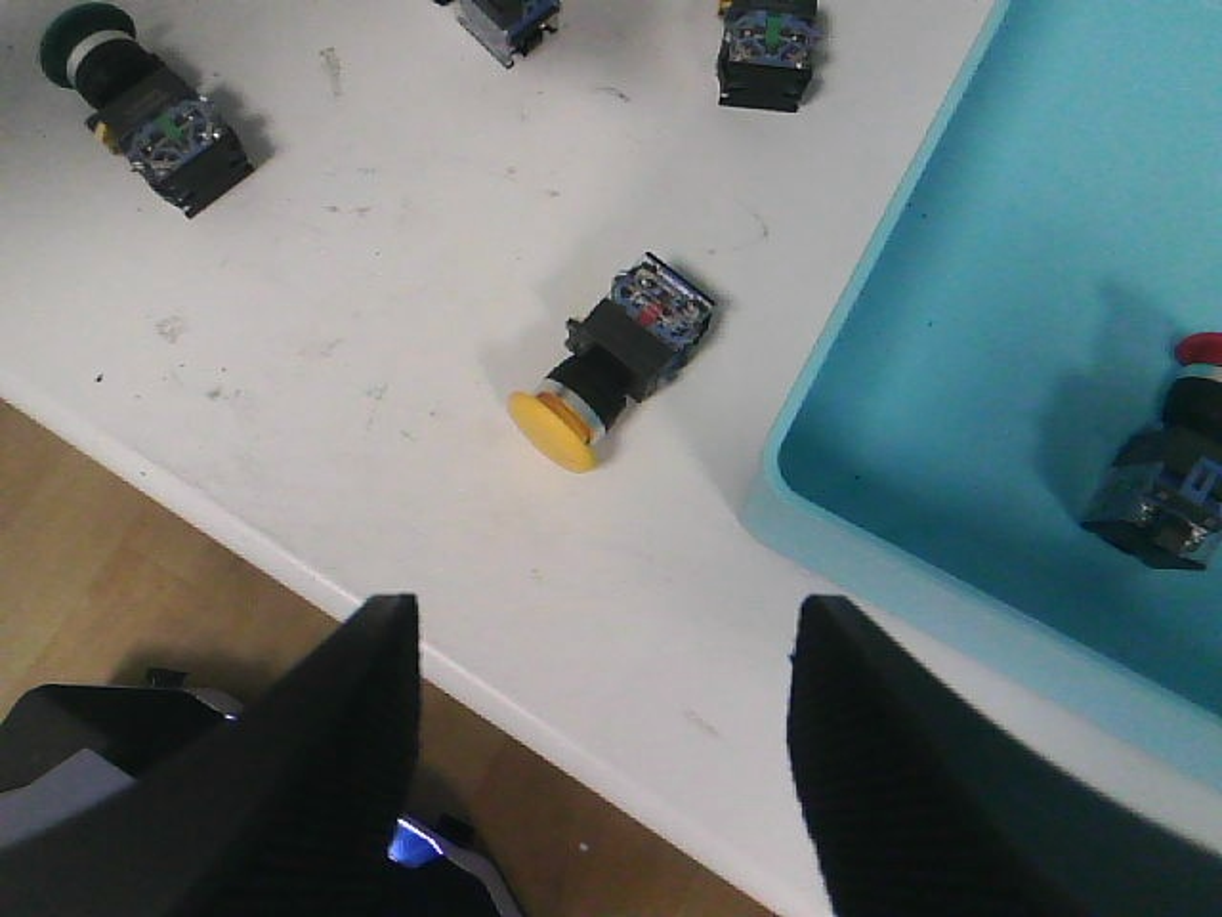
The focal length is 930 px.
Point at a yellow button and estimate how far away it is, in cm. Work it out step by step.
Pixel: (558, 438)
Edge pixels: (510, 400), (595, 464)
Span in the image = sqrt((595 - 510)^2 + (464 - 400)^2) = 106 px
Actual span ≈ 3.8 cm
Distance = focal length * actual span / span in the image = 930 * 3.8 / 106 = 33.3 cm
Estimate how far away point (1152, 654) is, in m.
0.331
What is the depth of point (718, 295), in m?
0.371
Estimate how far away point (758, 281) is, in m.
0.374
